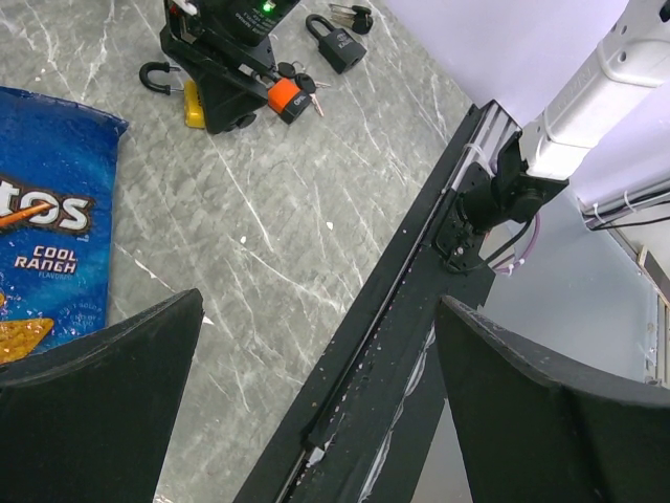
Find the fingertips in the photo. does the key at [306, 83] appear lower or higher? The key at [306, 83] is higher in the photo.
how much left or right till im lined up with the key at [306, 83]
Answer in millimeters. My estimate is 34 millimeters left.
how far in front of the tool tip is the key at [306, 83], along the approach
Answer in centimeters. 41.0 centimeters or so.
